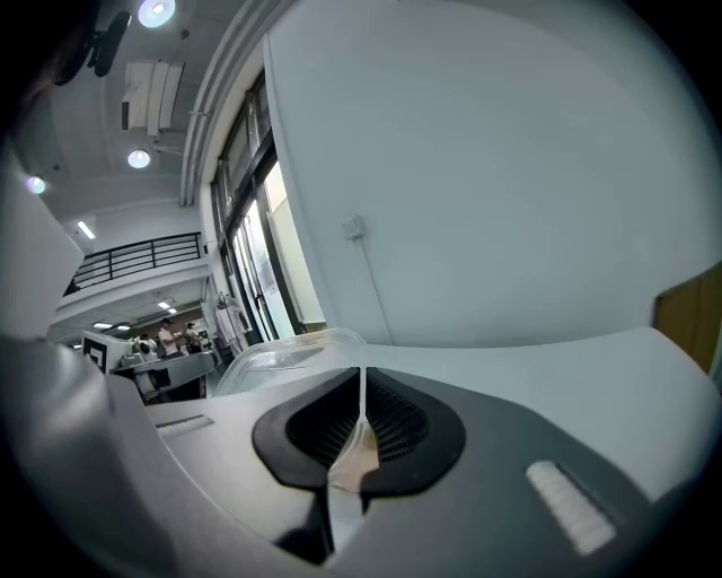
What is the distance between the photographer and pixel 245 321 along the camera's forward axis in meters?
2.969

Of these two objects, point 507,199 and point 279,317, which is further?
point 279,317

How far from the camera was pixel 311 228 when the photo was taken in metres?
0.857

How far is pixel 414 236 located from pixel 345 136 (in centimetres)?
56.2

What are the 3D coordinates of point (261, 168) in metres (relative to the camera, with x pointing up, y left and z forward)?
(1.400, 1.200, 1.618)

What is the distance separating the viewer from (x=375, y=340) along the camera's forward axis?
2.552ft

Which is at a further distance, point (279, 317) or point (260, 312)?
point (260, 312)

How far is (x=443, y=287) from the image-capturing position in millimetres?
542

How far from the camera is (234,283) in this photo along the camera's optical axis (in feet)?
10.771

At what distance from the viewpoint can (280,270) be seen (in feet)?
5.968

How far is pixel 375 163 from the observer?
22.70 inches

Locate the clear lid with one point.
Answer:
(282, 348)

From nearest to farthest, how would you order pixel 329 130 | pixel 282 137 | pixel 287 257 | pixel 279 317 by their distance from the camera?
pixel 329 130, pixel 282 137, pixel 287 257, pixel 279 317

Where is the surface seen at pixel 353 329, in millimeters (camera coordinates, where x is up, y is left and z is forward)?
(-221, 39, 841)

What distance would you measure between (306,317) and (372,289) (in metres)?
1.292

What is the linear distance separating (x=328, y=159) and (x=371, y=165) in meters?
0.260

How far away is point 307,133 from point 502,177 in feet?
3.175

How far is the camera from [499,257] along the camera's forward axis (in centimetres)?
41.9
